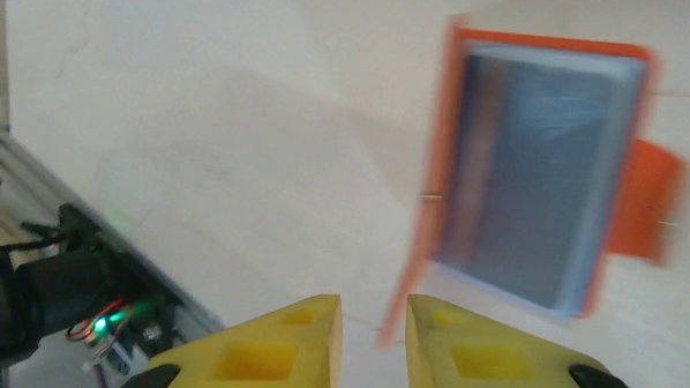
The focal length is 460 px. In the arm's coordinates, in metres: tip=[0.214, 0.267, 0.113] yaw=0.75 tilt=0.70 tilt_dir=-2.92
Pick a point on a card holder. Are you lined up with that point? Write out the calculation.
Card holder: at (542, 177)
Where the gripper would land if lowered straight down: (528, 211)
Error right in the image ≈ 0.005 m
Error up in the image ≈ 0.014 m
Image right, in the arm's axes = (cos(yaw), sin(yaw)) = (cos(0.75), sin(0.75)) = (0.732, 0.682)
Image up, in the arm's axes = (-sin(yaw), cos(yaw)) = (-0.682, 0.732)
Move = error right × image right + error up × image up = 0.005 × (0.732, 0.682) + 0.014 × (-0.682, 0.732) = (-0.006, 0.014) m
Target = tip + move = (0.214, 0.267) + (-0.006, 0.014) = (0.208, 0.281) m
Length of the move = √((-0.006)² + 0.014²) = 0.015 m
Lined up (within 0.02 m)? 0.015 < 0.02, so yes
